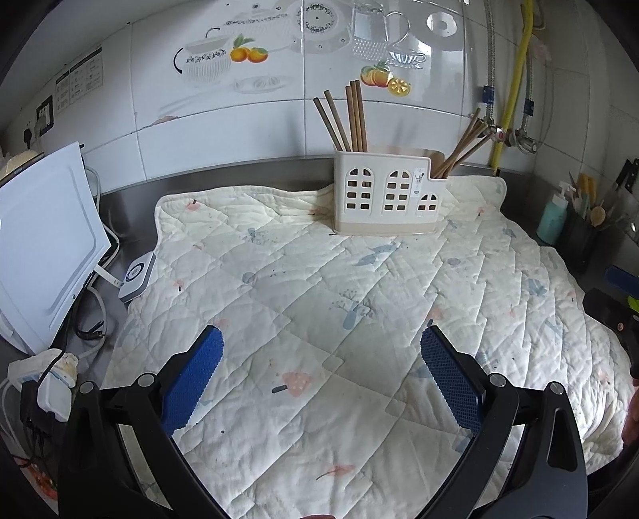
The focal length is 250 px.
Q1. Estimate the distance between the camera and pixel (242, 78). (in cm) A rough figure will do.
A1. 32 centimeters

Q2. Does the camera see pixel (216, 212) at a greater distance than pixel (389, 403)? Reply YES or NO.
A2. YES

Q3. Could you estimate how far pixel (487, 161) is from the camera? (in cm) A rough figure will do.
A3. 47 centimeters

Q4. Compute the depth of pixel (190, 189) in camera coordinates. (in cm) A rough figure will do.
A4. 40 centimeters

Q5. Where along the depth axis is pixel (291, 125), counting from the camera? (in cm) A rough figure will do.
A5. 39 centimeters

Q6. How far away does pixel (253, 79) sit from the point where this was shot? (in cm) A rough figure will do.
A6. 33 centimeters

Q7. Distance of pixel (487, 161) relative to pixel (253, 79)? (in cm) A rough figure will do.
A7. 54 centimeters

